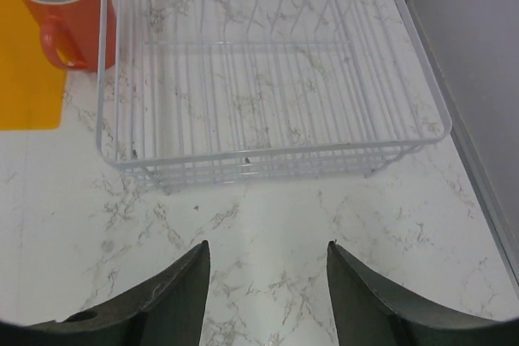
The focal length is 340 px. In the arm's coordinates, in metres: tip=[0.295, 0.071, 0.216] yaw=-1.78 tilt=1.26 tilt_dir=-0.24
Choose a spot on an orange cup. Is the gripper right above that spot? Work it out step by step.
Orange cup: pixel (69, 23)
Spot straight below the gripper: (248, 302)
Error right in the picture ≈ -0.187 m
Error up in the picture ≈ 0.255 m
Picture right, in the arm's axes = (cos(yaw), sin(yaw)) = (cos(-1.78), sin(-1.78)) = (-0.208, -0.978)
Picture up, in the arm's axes = (-sin(yaw), cos(yaw)) = (0.978, -0.208)
Move = error right * picture right + error up * picture up = -0.187 * (-0.208, -0.978) + 0.255 * (0.978, -0.208) = (0.288, 0.130) m
Target = tip + move = (0.295, 0.071) + (0.288, 0.130) = (0.583, 0.201) m
Distance to move = sqrt(0.288^2 + 0.130^2) = 0.316 m
Lined up (within 0.02 m)? 0.316 >= 0.02, so no
